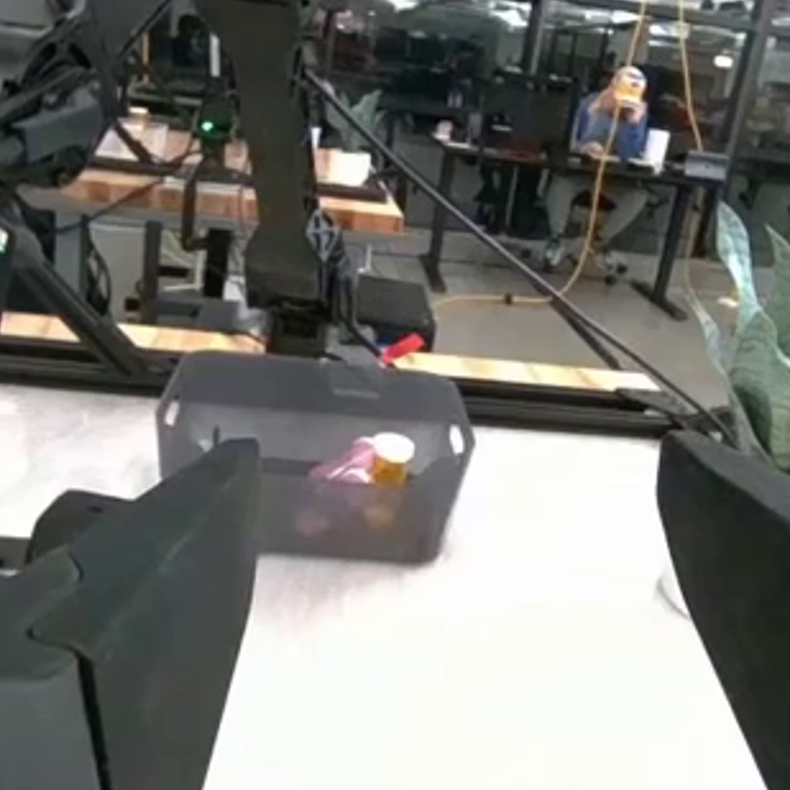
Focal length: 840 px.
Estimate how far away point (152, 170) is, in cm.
172.7
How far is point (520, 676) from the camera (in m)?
0.431
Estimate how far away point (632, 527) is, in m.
0.589
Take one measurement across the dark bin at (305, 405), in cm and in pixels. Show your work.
True size ≈ 18.1 cm
Edges: (159, 444), (463, 470)
Size in pixels = √((463 - 159)² + (470 - 444)²) = 305 px
